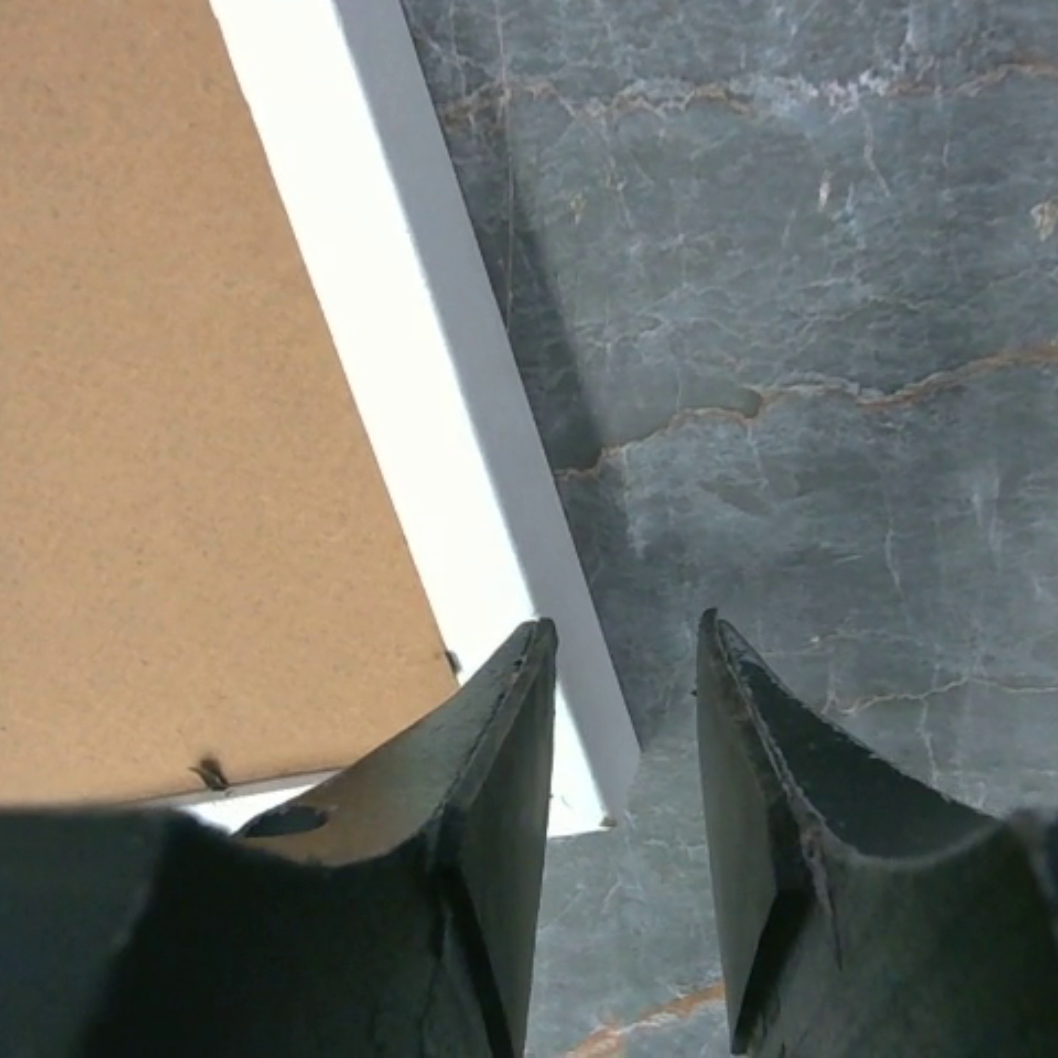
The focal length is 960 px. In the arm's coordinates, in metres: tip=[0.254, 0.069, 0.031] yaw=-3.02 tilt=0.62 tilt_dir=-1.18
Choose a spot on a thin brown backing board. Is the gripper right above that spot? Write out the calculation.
Thin brown backing board: at (65, 583)
Spot straight below the gripper: (653, 583)
Gap right in the picture ≈ -0.125 m
Gap up in the picture ≈ -0.008 m
Picture right, in the arm's axes = (cos(yaw), sin(yaw)) = (cos(-3.02), sin(-3.02)) = (-0.993, -0.121)
Picture up, in the arm's axes = (-sin(yaw), cos(yaw)) = (0.121, -0.993)
Move = gap right × picture right + gap up × picture up = -0.125 × (-0.993, -0.121) + (-0.008) × (0.121, -0.993) = (0.123, 0.023) m
New position = tip + move = (0.254, 0.069) + (0.123, 0.023) = (0.377, 0.092) m
Length of the move = √(0.123² + 0.023²) = 0.125 m
Lined up (within 0.02 m)? 0.125 ≥ 0.02, so no
